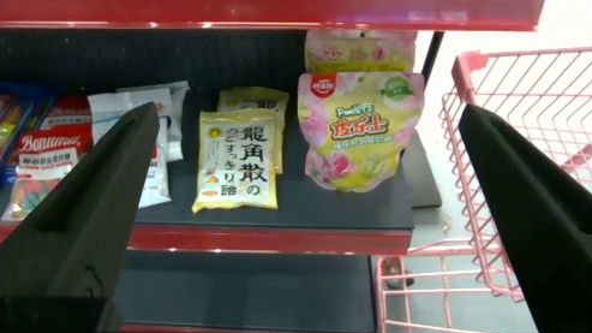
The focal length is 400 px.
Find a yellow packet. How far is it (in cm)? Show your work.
Pixel: (237, 134)
Endpoints: (200, 160), (272, 159)
Size in pixels = sqrt((272 - 200)^2 + (160 - 159)^2) = 72 px
Actual size ≈ 11.7 cm
Distance from the camera = focal length * actual size / size in pixels = 400 * 11.7 / 72 = 65.0 cm
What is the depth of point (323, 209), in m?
0.607
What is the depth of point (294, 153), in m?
0.680
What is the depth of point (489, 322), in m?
0.956
